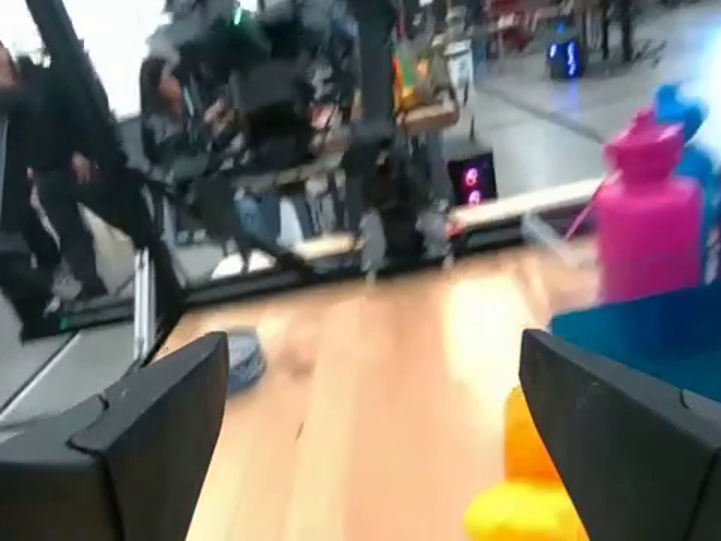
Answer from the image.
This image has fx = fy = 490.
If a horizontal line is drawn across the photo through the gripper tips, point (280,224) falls above it.
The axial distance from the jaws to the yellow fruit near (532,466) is 138 millimeters.
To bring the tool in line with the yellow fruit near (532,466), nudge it right.
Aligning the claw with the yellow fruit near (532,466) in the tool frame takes 110 millimeters right and 161 millimeters down.
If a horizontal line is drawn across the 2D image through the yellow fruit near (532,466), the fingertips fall above it.
